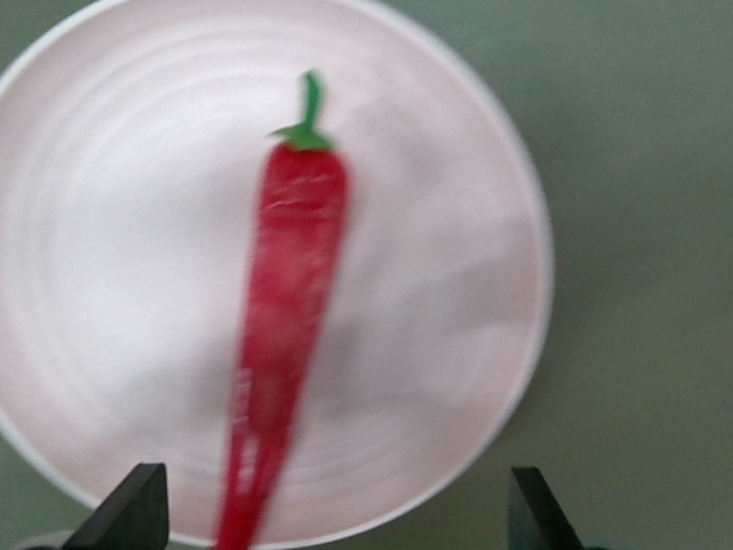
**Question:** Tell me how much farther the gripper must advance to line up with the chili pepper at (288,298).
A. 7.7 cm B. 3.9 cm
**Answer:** B

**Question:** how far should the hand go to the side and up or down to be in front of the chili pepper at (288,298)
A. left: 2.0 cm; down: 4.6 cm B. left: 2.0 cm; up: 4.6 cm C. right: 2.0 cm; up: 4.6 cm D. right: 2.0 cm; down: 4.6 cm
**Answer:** B

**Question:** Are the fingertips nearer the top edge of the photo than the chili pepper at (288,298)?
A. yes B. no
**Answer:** B

